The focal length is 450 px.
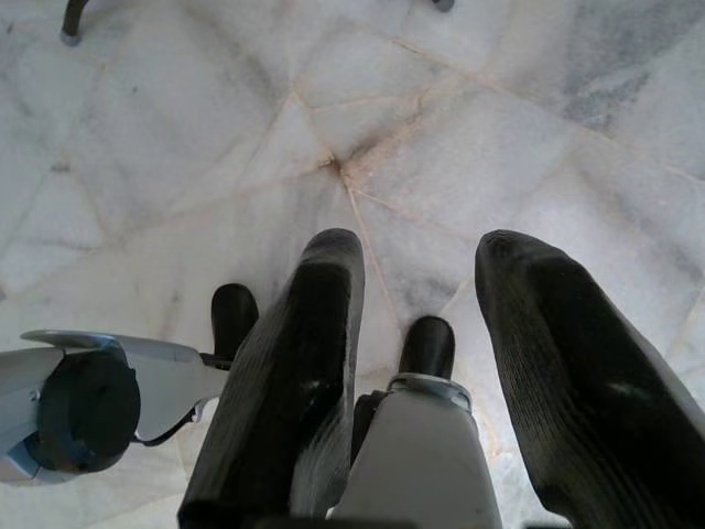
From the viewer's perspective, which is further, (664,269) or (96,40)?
(96,40)

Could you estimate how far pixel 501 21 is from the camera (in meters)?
0.672

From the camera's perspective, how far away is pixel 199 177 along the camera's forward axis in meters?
0.700

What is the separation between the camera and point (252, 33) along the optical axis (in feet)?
2.339

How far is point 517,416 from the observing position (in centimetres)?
8.0

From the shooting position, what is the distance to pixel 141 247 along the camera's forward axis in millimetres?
700

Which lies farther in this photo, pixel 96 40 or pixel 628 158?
pixel 96 40

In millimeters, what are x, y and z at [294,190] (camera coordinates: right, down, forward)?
(-88, -108, 683)

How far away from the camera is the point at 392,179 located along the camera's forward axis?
2.197 ft

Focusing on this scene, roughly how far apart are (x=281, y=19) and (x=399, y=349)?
54.8 centimetres

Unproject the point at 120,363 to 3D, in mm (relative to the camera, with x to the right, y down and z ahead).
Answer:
(-174, 76, 335)

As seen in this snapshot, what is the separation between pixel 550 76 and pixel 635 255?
0.937ft

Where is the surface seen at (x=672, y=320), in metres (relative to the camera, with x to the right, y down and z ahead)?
(0.441, 0.081, 0.616)

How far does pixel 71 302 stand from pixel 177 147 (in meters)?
0.297

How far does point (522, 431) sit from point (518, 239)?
0.115 feet

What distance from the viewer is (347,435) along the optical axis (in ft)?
0.240

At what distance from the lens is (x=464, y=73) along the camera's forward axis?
673 millimetres

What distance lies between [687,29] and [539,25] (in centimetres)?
20.4

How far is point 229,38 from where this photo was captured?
2.349 ft

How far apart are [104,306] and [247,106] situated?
1.265 ft
